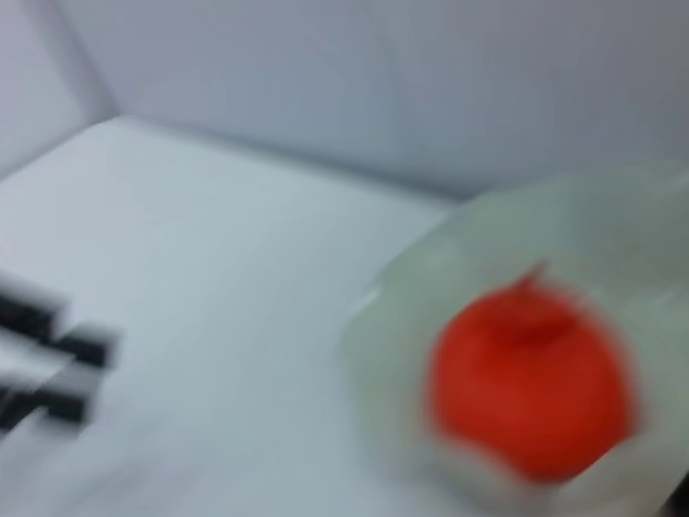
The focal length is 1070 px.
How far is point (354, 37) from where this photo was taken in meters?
0.642

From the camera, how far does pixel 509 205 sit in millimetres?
527

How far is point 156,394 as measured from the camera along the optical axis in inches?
23.16

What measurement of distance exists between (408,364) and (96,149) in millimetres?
513

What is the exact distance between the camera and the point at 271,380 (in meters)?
0.565

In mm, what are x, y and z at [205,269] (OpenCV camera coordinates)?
(-88, 7, 686)

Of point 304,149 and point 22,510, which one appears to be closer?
point 22,510

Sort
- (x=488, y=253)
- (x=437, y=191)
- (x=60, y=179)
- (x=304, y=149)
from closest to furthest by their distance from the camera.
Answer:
(x=488, y=253), (x=437, y=191), (x=304, y=149), (x=60, y=179)

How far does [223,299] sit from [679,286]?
275 millimetres

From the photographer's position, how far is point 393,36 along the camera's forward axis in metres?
0.617

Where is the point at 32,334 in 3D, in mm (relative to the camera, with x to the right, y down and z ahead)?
(-143, 35, 497)

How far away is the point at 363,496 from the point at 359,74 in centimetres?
29.1

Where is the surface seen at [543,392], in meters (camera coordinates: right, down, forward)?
(0.078, 0.053, 0.417)

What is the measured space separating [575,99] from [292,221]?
0.225 meters

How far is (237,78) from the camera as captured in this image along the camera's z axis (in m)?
0.767

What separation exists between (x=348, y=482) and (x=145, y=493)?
0.353ft

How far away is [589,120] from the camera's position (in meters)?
0.548

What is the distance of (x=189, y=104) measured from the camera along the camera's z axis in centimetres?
84.7

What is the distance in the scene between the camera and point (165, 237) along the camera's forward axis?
741mm

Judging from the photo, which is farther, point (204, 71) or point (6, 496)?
point (204, 71)

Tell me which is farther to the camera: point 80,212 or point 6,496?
point 80,212

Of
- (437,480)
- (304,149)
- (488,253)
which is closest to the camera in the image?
(437,480)

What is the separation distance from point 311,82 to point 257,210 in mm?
94
